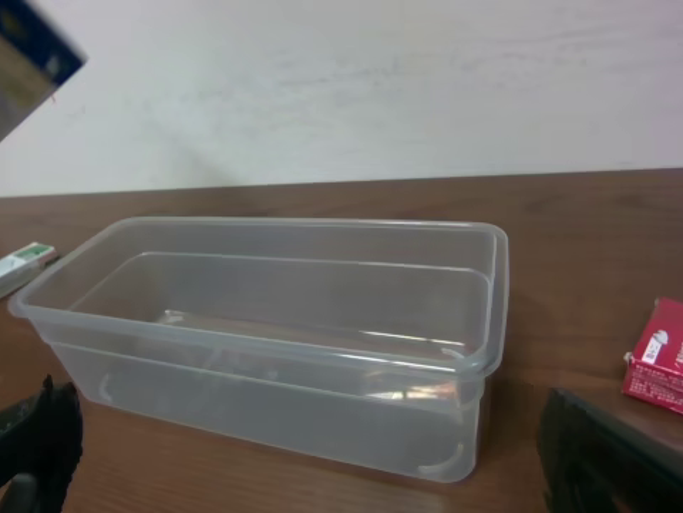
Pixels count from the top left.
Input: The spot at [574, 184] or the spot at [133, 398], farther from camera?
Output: spot at [574, 184]
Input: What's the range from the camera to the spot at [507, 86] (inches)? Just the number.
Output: 21
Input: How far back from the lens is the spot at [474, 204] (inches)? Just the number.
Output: 21
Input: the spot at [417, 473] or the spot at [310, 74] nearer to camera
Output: spot at [417, 473]
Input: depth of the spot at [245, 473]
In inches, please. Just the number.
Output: 11
